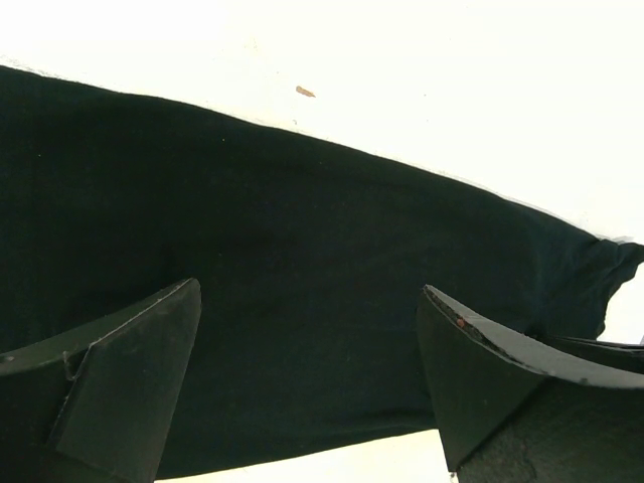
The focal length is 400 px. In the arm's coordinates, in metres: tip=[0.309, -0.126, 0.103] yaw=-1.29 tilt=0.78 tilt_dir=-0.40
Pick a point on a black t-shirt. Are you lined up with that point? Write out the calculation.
Black t-shirt: at (302, 242)
Going straight down, the gripper lands at: (231, 236)
Error right in the picture ≈ 0.044 m
Error up in the picture ≈ -0.010 m
Picture right, in the arm's axes = (cos(yaw), sin(yaw)) = (cos(-1.29), sin(-1.29)) = (0.277, -0.961)
Picture up, in the arm's axes = (-sin(yaw), cos(yaw)) = (0.961, 0.277)
Move = error right × picture right + error up × picture up = 0.044 × (0.277, -0.961) + (-0.010) × (0.961, 0.277) = (0.003, -0.045) m
New position = tip + move = (0.309, -0.126) + (0.003, -0.045) = (0.312, -0.171) m
Length of the move = √(0.003² + (-0.045)²) = 0.045 m
Lined up (within 0.02 m)? 0.045 ≥ 0.02, so no
